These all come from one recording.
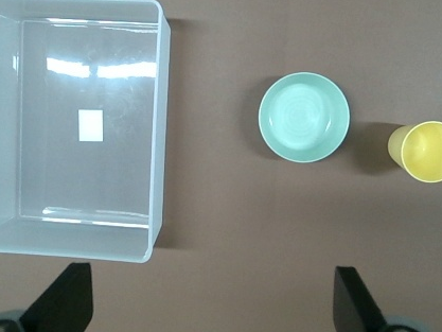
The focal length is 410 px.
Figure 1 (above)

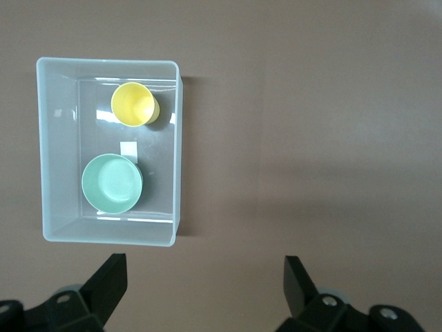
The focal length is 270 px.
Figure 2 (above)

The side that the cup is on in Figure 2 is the left.
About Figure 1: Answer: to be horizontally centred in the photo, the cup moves left.
